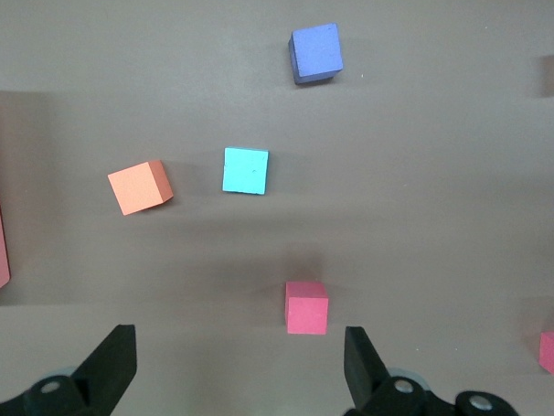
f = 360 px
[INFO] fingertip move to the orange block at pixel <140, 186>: 15.9 centimeters to the left; 5.3 centimeters up; 32.3 centimeters forward
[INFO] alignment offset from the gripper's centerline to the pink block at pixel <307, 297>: 7.3 centimeters to the right; 11.1 centimeters down
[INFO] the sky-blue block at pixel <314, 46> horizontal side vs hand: right
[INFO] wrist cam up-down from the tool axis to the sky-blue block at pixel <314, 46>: 23.5 centimeters up
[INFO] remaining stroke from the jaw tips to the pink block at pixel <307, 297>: 34.8 centimeters
